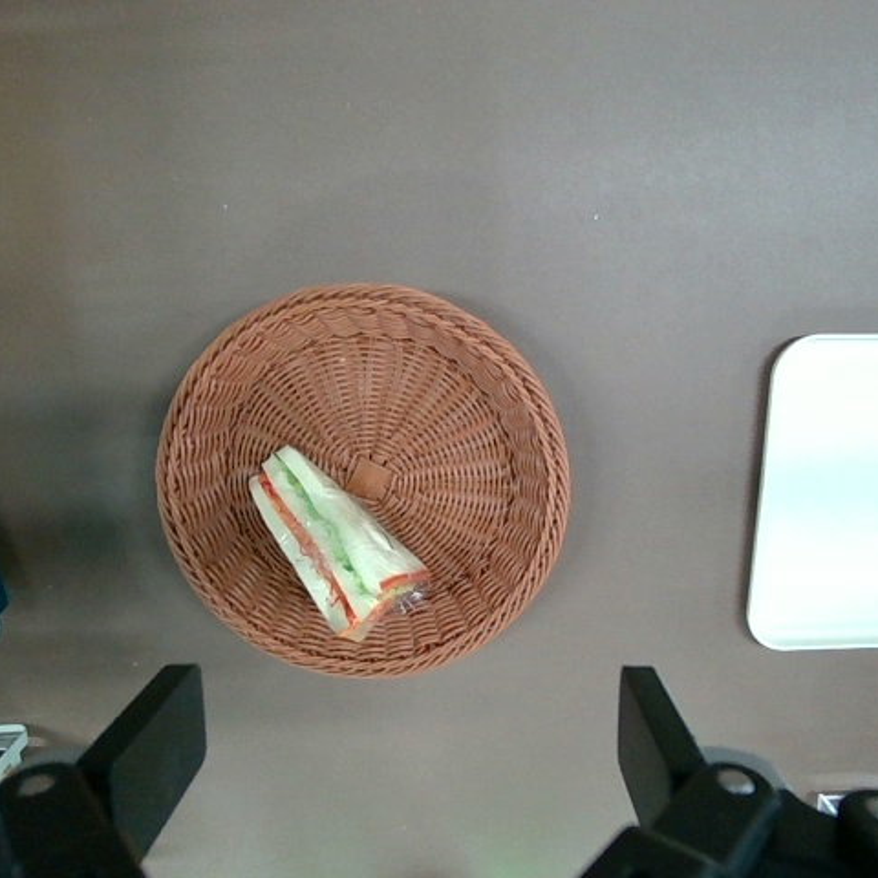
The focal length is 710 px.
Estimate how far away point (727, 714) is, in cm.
62.3
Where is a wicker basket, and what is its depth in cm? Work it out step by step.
Position in the image: (483, 394)
Opposite edges: (156, 481), (567, 481)
Size in pixels = 567 - 156 = 411 px
Real size ≈ 29.4 cm
Distance = focal length · real size / size in pixels = 710 · 29.4 / 411 = 50.8 cm
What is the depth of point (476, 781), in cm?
63.0
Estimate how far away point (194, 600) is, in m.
0.580
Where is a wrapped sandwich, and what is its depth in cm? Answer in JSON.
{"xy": [337, 544], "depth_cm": 48.0}
